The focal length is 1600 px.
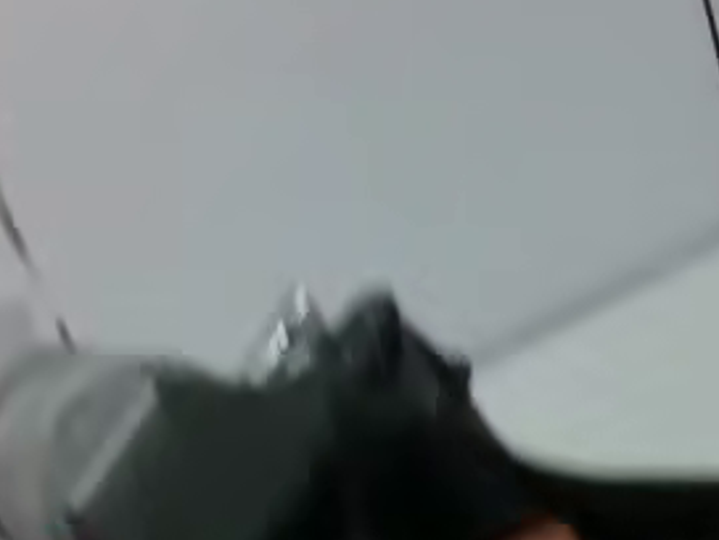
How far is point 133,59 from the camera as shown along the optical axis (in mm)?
814

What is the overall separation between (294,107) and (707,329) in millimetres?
254

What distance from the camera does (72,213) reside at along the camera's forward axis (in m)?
0.827

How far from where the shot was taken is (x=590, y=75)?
0.895m

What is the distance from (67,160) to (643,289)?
34.1 cm

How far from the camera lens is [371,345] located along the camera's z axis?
11.75 inches

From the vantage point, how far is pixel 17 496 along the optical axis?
0.369 meters

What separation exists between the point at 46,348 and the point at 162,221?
1.480ft

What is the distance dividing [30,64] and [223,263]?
138 millimetres

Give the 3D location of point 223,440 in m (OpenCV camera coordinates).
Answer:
(-0.026, 0.033, 0.313)

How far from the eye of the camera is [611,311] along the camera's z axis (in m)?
0.935

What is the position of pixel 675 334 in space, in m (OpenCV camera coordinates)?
(0.176, 0.035, 0.881)

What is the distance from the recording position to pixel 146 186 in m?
0.834

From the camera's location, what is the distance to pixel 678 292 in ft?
3.044

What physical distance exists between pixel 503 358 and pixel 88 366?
580mm

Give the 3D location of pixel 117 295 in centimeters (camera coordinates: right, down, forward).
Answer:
(-12.3, 1.4, 84.6)

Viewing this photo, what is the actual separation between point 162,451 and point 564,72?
1.952 ft

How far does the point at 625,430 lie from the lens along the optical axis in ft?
2.645
